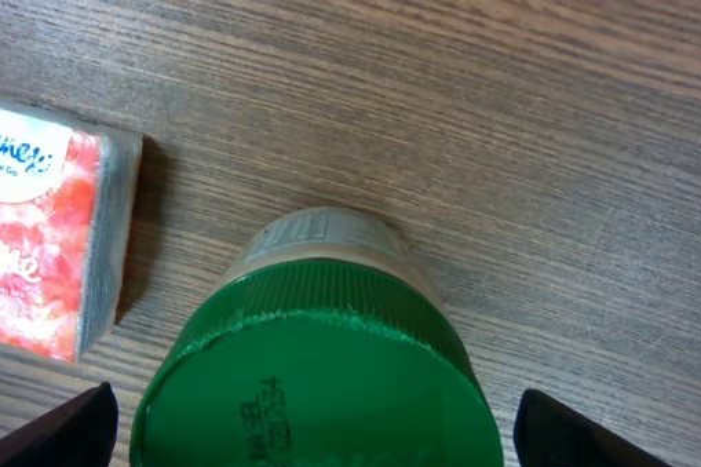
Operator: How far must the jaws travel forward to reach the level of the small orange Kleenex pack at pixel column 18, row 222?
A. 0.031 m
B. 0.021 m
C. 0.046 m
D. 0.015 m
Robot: C
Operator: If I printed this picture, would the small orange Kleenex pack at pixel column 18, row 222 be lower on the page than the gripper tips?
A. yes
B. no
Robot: B
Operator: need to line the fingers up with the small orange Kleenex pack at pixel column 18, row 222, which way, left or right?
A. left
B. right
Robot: A
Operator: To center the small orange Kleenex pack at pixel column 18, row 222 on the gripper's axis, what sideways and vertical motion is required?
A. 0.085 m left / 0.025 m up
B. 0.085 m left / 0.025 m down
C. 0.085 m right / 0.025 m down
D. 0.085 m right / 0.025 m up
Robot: A
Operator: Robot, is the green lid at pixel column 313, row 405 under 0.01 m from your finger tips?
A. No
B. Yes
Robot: A
